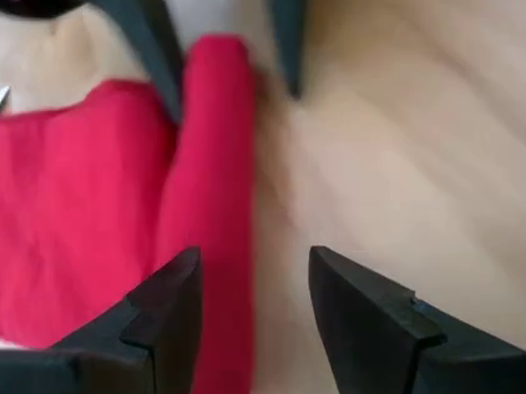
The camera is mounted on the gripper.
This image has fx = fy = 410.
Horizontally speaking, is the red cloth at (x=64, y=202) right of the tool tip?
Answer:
No.
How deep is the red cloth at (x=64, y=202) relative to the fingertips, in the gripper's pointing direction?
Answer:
90 millimeters.
